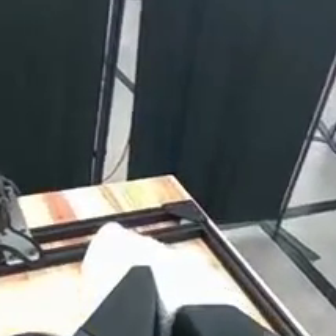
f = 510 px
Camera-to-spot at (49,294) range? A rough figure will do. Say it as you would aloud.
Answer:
seventy centimetres
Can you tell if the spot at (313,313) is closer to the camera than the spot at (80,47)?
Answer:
no
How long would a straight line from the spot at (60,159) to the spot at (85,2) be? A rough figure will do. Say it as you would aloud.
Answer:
fifty-one centimetres
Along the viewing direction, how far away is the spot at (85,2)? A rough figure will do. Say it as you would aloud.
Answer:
one hundred forty-four centimetres
